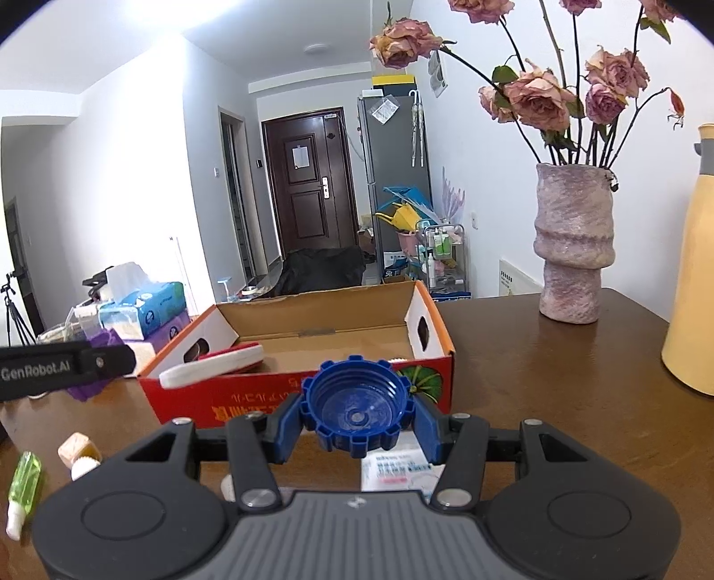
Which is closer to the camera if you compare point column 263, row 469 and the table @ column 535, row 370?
point column 263, row 469

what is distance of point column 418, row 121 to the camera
2.51 m

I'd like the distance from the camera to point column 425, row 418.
0.11 m

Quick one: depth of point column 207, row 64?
2.35 m

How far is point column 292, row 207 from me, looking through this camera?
4.50 m

